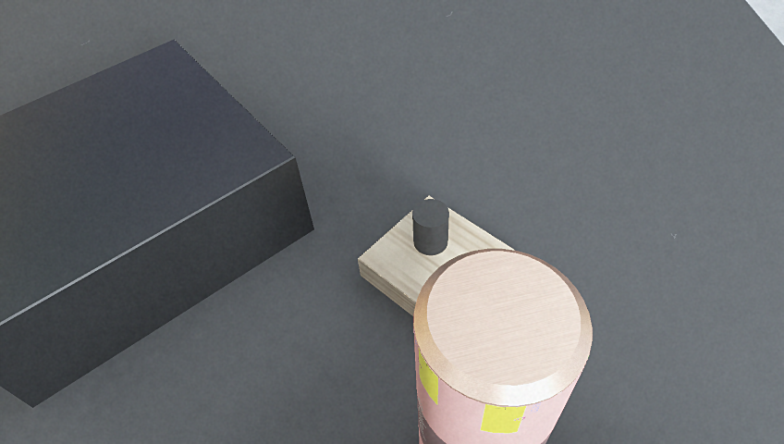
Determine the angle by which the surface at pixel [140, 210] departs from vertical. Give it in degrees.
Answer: 90
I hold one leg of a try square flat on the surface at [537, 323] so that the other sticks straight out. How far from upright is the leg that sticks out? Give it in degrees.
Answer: 0
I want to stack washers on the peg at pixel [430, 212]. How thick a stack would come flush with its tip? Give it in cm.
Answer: 2.6
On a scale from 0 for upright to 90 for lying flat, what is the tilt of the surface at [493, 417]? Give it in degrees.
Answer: 0
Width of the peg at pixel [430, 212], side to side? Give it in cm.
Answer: 2.0
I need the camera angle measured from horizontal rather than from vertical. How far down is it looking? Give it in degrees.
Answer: 51
